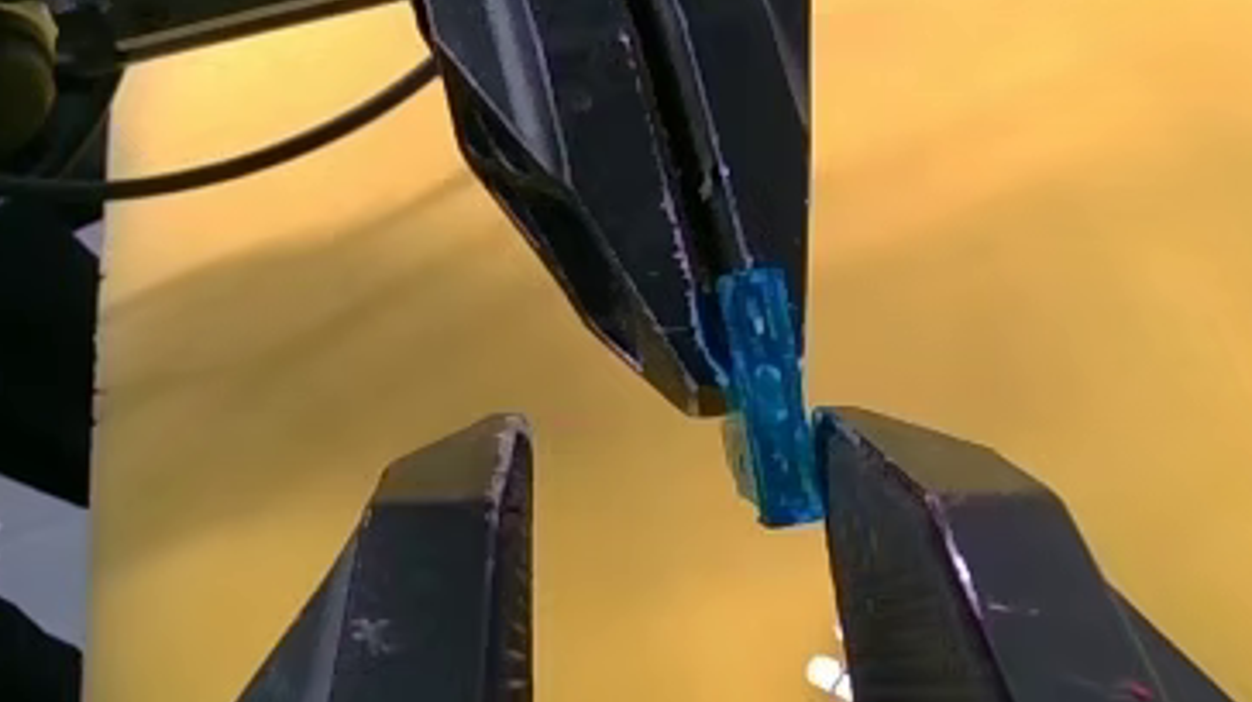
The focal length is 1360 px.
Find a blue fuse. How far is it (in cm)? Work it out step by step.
Location: (765, 431)
Opposite edges: (743, 270), (783, 525)
Apparent size = sqrt((783 - 743)^2 + (525 - 270)^2) = 258 px
Physical size: about 1.9 cm
Depth = focal length * physical size / apparent size = 1360 * 1.9 / 258 = 10.0 cm
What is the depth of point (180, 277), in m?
0.40
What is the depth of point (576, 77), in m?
0.11
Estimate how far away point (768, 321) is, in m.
0.10
